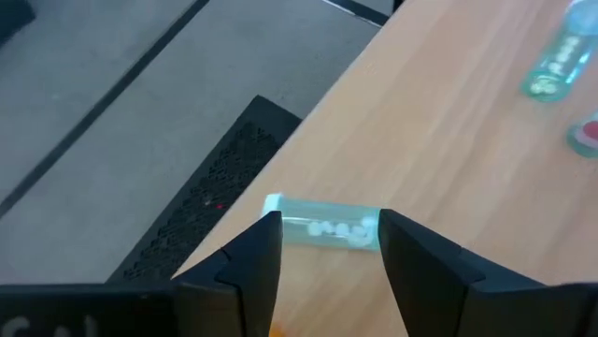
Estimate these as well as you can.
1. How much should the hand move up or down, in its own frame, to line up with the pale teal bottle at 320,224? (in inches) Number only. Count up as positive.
-0.8
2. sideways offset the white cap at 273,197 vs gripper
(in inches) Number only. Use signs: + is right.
-1.0
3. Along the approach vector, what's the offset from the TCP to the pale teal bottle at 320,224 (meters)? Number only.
0.036
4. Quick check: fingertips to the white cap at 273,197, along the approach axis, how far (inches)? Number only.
2.2
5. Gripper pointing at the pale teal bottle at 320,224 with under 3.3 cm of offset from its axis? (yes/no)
yes
